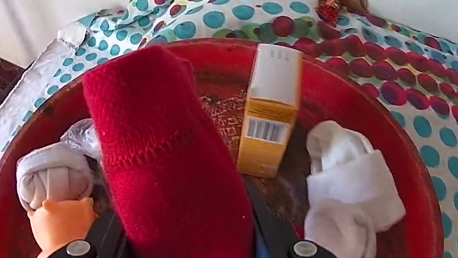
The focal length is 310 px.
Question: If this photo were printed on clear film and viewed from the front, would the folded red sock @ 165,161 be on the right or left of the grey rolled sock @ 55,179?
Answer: Right.

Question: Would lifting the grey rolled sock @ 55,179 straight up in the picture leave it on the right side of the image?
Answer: No.

